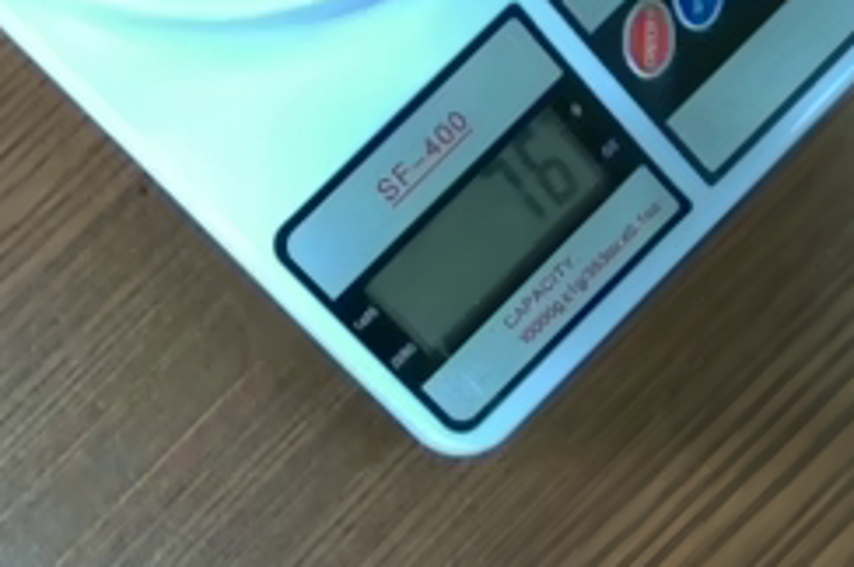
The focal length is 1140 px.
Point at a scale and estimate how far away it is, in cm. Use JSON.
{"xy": [460, 54], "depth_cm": 22.1}
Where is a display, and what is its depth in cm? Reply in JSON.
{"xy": [537, 183], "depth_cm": 22.8}
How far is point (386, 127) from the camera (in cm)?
22.0
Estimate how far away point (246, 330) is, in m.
0.240
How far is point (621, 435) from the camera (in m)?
0.252
